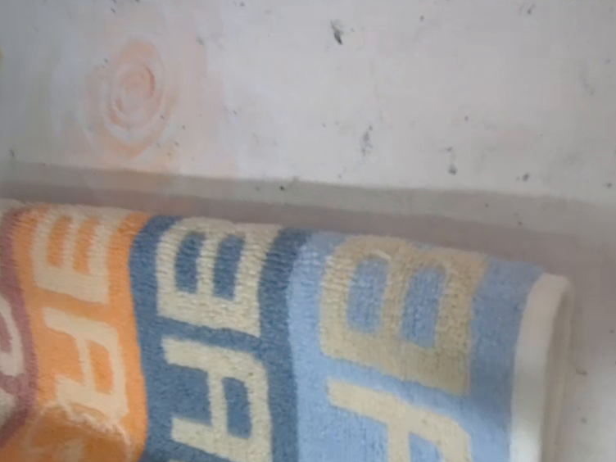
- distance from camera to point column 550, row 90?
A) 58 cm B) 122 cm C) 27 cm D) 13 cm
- D
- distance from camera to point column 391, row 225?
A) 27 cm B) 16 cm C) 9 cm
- B
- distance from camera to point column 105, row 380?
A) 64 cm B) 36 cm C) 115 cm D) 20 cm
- D
